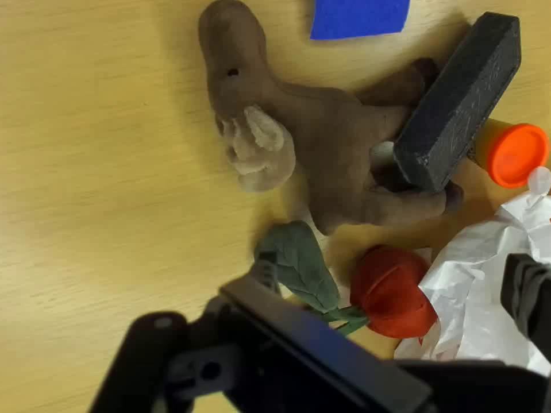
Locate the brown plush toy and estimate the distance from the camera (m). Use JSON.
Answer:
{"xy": [333, 143], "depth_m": 0.273}

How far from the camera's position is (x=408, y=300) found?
336 millimetres

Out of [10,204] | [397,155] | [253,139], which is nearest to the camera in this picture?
[253,139]

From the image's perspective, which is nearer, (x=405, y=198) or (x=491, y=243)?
(x=405, y=198)

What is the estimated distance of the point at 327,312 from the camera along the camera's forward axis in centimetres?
36.5

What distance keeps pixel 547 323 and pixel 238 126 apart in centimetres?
19.1

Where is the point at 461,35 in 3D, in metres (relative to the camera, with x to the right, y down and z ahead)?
(0.144, -0.132, 0.316)

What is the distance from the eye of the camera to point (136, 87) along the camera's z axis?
29.2cm

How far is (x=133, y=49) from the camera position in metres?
0.281

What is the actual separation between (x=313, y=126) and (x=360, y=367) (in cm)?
20.6

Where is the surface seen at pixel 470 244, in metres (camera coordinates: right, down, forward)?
(0.161, 0.031, 0.336)

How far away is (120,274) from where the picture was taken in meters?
0.348

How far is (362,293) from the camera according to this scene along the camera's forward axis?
358 mm

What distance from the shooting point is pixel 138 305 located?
36.3 cm

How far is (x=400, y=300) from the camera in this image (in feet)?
1.106

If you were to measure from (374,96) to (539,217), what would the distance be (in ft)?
0.568

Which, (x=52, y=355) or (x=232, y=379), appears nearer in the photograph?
(x=232, y=379)

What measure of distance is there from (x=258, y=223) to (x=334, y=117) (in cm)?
12.2
